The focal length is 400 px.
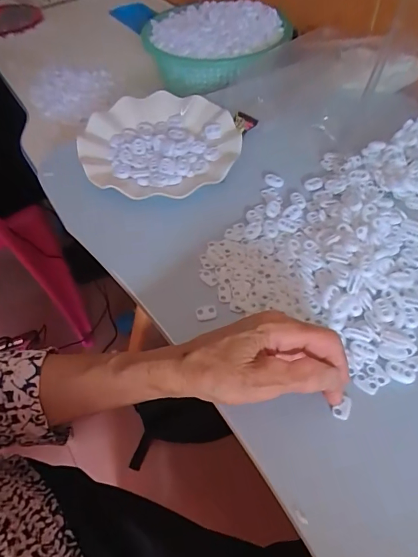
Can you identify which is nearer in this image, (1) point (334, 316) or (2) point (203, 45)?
(1) point (334, 316)

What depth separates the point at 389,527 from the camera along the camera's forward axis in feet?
0.95

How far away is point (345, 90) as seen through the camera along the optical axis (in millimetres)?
517

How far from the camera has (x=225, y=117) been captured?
1.607ft

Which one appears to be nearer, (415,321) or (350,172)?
(415,321)

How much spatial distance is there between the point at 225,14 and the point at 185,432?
88.7cm

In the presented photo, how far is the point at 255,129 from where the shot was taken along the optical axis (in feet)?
1.63

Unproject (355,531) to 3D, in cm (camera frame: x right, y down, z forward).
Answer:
(10.5, 18.2, 29.5)

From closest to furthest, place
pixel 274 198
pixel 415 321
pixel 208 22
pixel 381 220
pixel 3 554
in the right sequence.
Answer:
pixel 3 554 < pixel 415 321 < pixel 381 220 < pixel 274 198 < pixel 208 22

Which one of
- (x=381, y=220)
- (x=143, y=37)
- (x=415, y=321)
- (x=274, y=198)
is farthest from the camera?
(x=143, y=37)

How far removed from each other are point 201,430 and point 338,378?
0.78m

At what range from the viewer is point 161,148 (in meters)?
0.46

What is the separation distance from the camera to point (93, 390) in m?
0.30

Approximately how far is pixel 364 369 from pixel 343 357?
5.7 cm

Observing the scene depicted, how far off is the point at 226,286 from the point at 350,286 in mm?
110

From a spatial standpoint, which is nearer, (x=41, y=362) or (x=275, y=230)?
(x=41, y=362)

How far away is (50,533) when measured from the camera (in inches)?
13.44

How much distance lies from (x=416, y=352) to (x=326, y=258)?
10.7cm

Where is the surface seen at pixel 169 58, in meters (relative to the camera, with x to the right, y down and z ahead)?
(-0.066, -0.361, 0.651)

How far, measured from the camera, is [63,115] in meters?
0.70

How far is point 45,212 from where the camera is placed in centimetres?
93.3

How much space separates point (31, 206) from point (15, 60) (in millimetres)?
303

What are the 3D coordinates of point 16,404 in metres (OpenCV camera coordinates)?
(-0.145, 0.095, 0.304)
